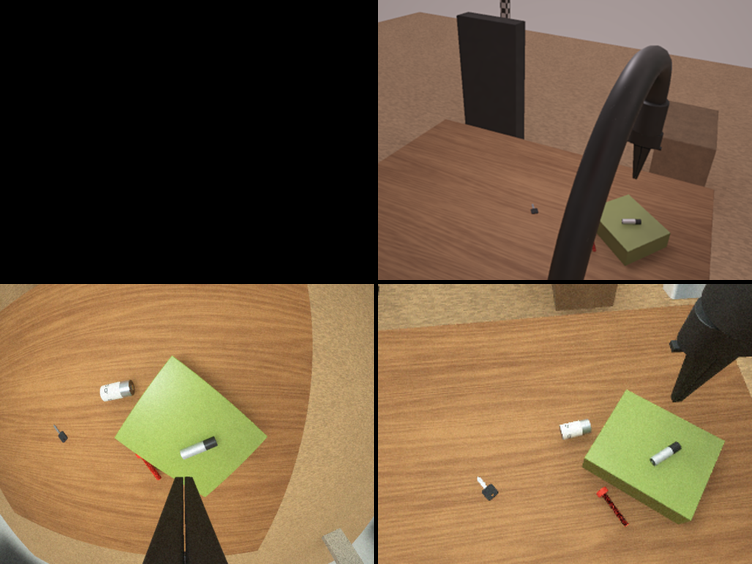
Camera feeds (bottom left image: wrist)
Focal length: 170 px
### The battery at pixel (198, 447) and the bolt at pixel (151, 469): which is further from the camera?
the bolt

### What's the depth to the box at pixel (186, 423)?
about 0.22 m

### Taking depth into account, what's the distance between the box at pixel (186, 423) and the surface at (226, 437)?
about 0.06 m

### Can you tell if the key at pixel (61, 435) is closer to the camera than the surface at (120, 303)?
nope

### Compare the depth of the surface at (164, 369) and the surface at (90, 406); which is closer to the camera?
the surface at (164, 369)

### For the log: distance between the key at pixel (61, 435) and the bolt at pixel (151, 469)?
about 0.20 m

### How far is the surface at (88, 497) beyond the surface at (207, 478) as seen from the camera?
about 0.09 m

### Tell me how far it is between the battery at pixel (198, 447) and the surface at (90, 406).
about 0.20 m

